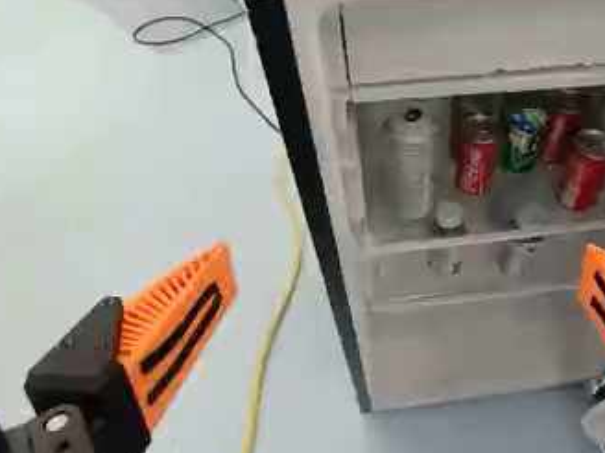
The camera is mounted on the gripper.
Report the depth value at the fridge at 473,376. About 79.5 cm from the camera.
Give me the range from the camera to the point at 104,159. The depth is 133.9 cm.
The tall white container at 412,164 and the point at 220,58: which one is nearer to the camera? The tall white container at 412,164 is in front.
What's the depth of the green can at 522,137 in this frame? I'd say 52.3 cm.
